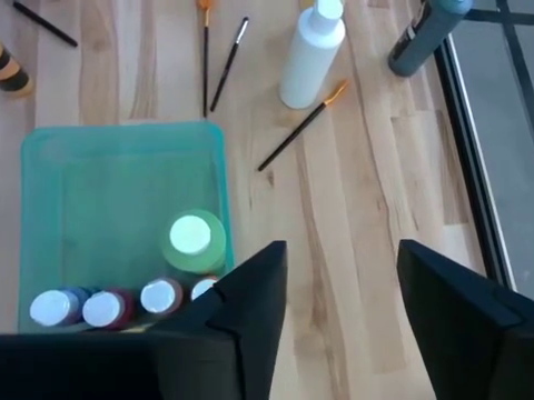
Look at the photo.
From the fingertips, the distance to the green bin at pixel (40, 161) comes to 39 centimeters.
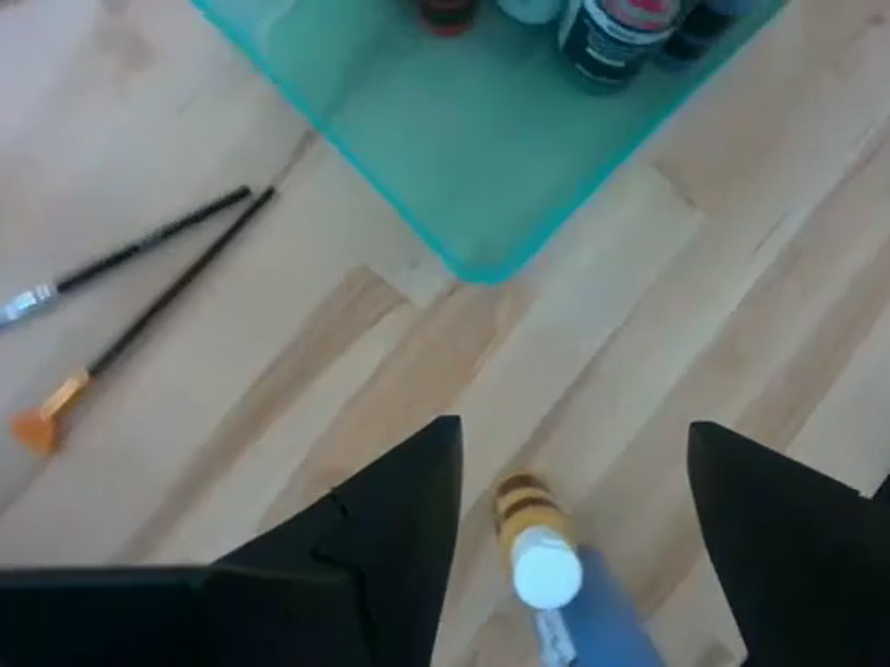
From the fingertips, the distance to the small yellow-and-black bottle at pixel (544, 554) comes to 14 centimeters.
